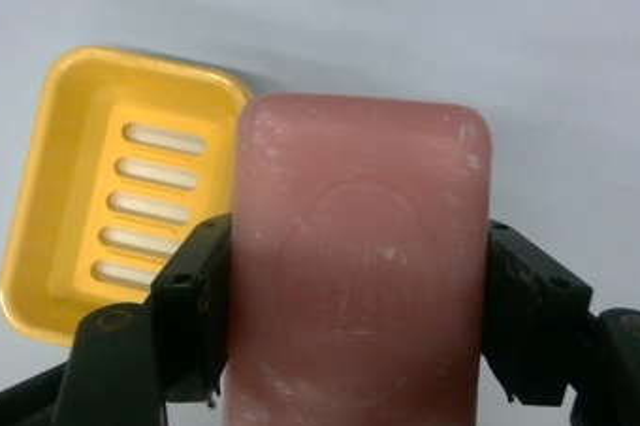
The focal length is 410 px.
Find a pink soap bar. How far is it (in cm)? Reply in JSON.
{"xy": [362, 202], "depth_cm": 6.8}
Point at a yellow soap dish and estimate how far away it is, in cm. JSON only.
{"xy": [130, 174], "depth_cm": 19.8}
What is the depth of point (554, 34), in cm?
20.7
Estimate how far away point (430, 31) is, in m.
0.21
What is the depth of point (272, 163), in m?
0.07
